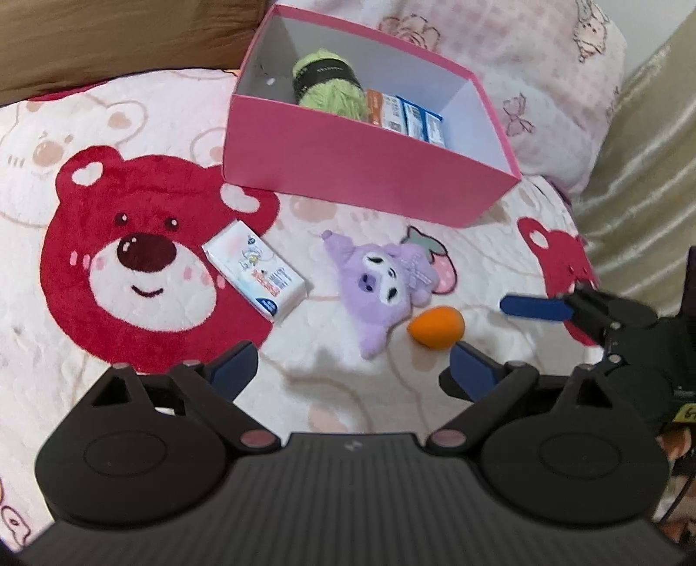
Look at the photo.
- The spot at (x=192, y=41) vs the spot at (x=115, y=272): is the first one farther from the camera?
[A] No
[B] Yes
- B
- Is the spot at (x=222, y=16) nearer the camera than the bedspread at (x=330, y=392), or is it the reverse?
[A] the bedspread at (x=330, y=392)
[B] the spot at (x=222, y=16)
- A
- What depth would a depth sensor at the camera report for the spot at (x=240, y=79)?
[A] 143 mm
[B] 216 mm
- B
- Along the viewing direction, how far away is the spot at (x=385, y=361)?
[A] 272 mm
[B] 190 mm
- A
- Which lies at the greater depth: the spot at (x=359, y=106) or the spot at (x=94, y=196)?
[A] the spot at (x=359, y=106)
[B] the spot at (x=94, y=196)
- A
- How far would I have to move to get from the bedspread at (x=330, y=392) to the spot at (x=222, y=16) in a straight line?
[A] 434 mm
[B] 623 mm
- A
